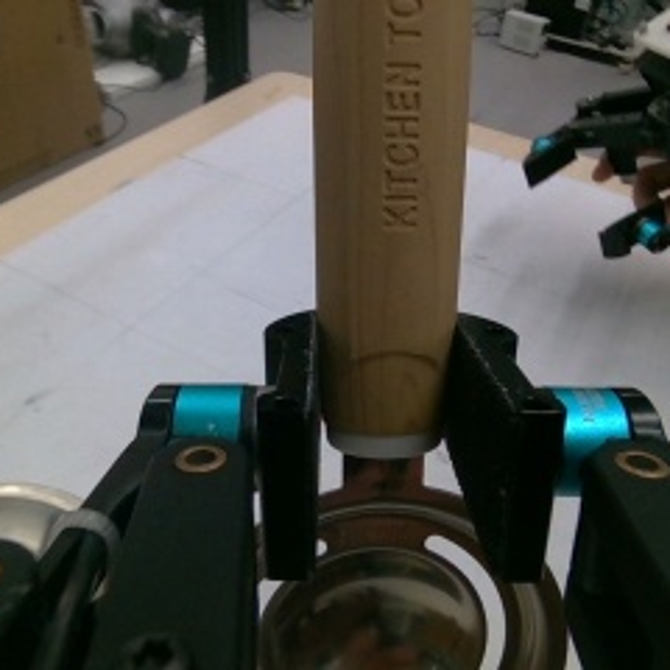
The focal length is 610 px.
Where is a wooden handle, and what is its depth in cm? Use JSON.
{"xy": [389, 43], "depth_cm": 8.2}
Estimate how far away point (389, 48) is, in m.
0.083
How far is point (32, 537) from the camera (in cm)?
27.7
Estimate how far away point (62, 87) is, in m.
1.743
